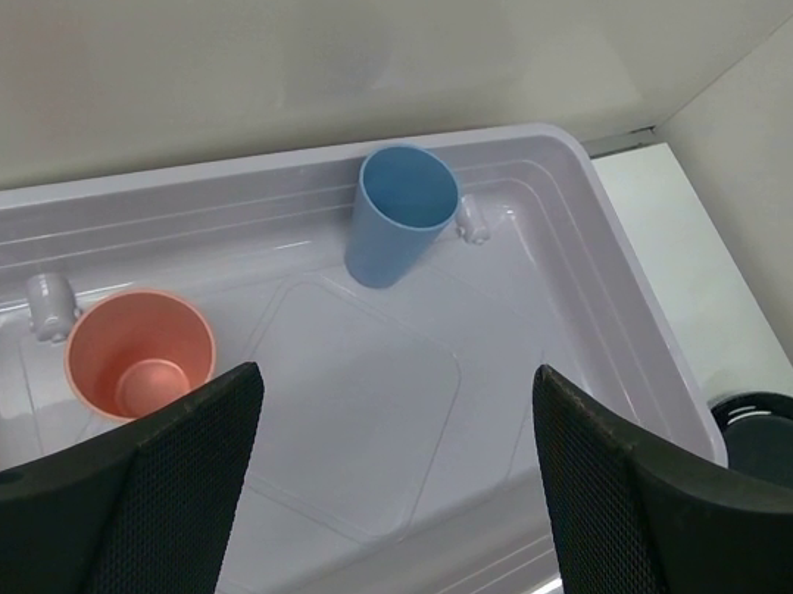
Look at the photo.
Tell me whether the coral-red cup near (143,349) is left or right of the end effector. Left
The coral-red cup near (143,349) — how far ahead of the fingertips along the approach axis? 17.6 cm
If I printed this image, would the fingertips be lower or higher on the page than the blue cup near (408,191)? Lower
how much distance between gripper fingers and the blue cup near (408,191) 39.2 cm
